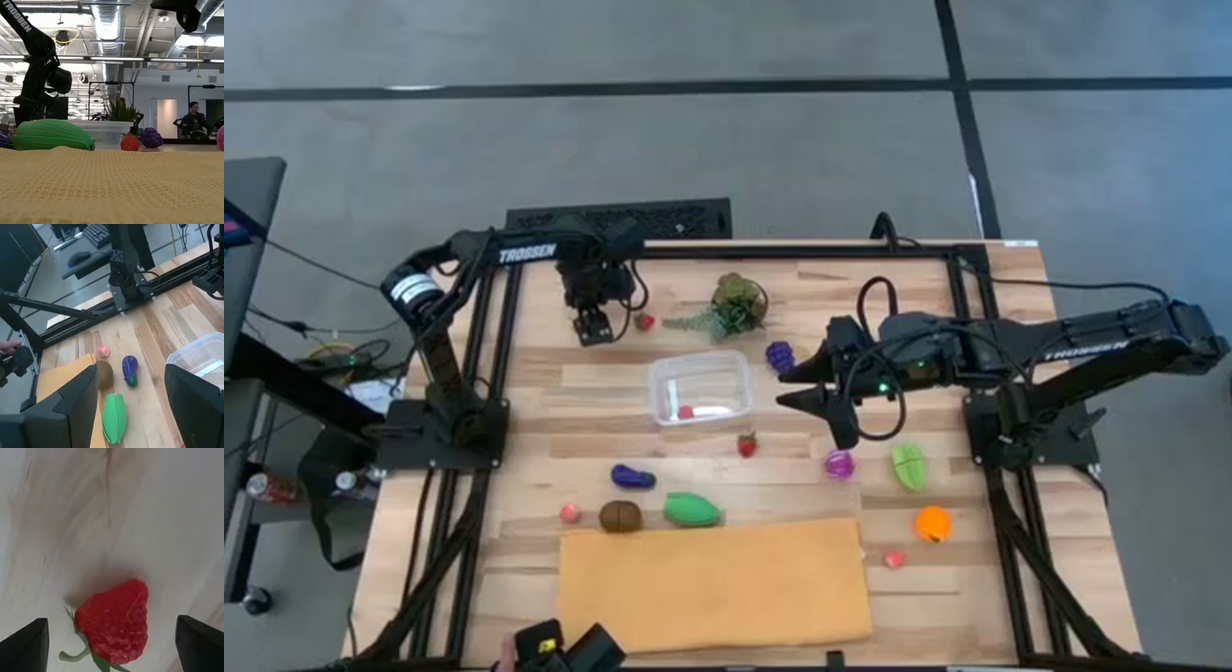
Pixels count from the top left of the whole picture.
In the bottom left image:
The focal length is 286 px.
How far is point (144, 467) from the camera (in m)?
0.102
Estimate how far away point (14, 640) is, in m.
0.084
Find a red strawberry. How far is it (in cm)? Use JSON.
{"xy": [114, 623], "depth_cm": 11.0}
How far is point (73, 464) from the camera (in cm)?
10.3
